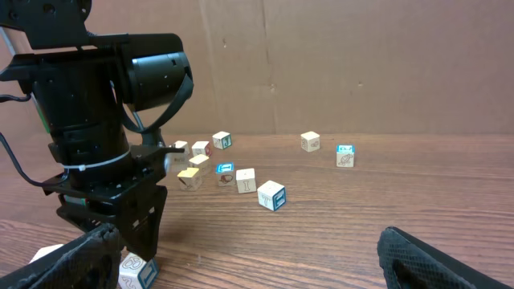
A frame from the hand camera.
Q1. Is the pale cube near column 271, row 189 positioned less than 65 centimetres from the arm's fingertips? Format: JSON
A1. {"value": true}

